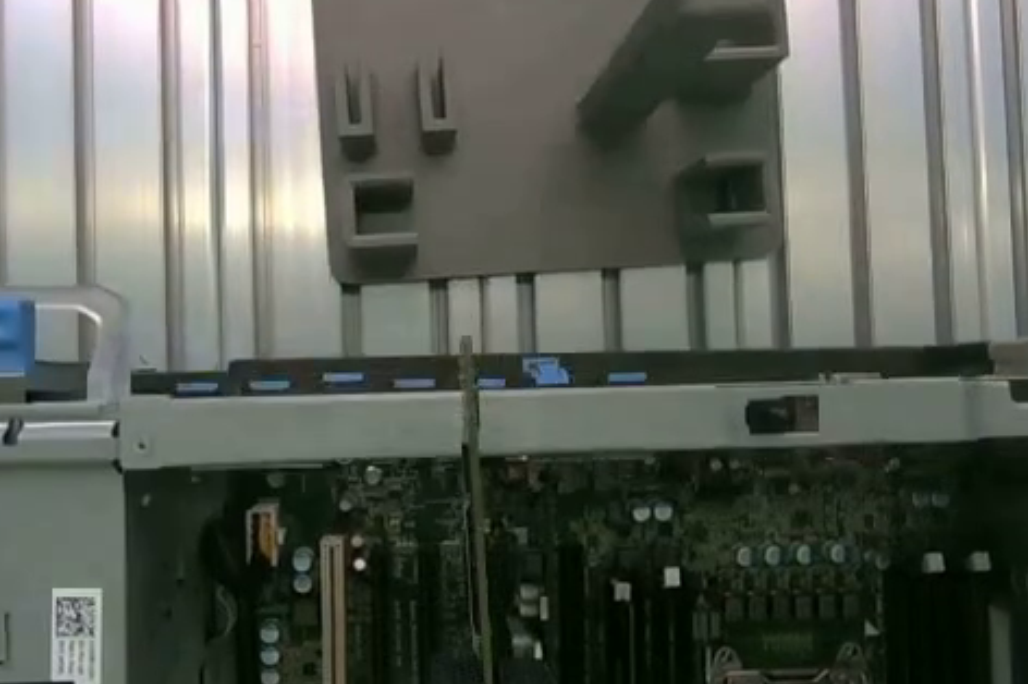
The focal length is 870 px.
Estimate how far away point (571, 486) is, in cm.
37.5
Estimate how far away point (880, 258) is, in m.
0.400
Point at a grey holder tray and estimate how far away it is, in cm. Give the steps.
Position in the image: (549, 5)
Edges: (319, 58), (784, 30)
Apparent size = sqrt((784 - 319)^2 + (58 - 30)^2) = 466 px
Actual size: about 20.0 cm
Distance = focal length * actual size / apparent size = 870 * 20.0 / 466 = 37.3 cm
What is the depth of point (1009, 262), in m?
0.403
